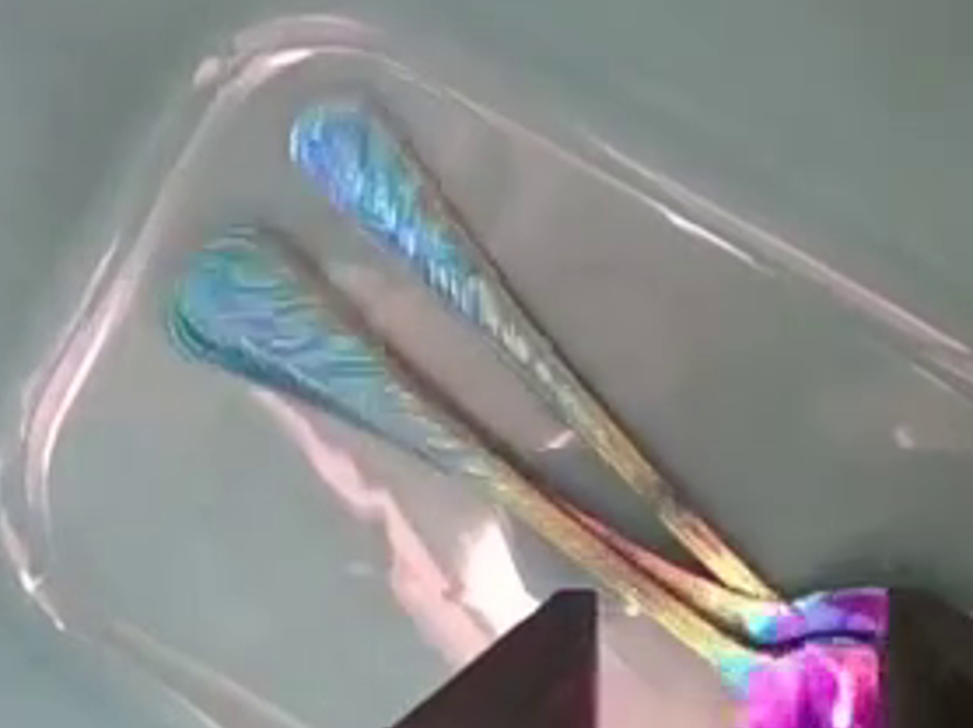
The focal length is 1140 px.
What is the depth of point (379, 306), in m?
0.24
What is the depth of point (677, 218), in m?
0.23
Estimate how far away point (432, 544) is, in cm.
23.9
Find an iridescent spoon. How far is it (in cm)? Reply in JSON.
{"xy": [264, 320], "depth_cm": 23.7}
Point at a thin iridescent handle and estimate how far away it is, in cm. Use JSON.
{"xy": [358, 162], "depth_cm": 23.3}
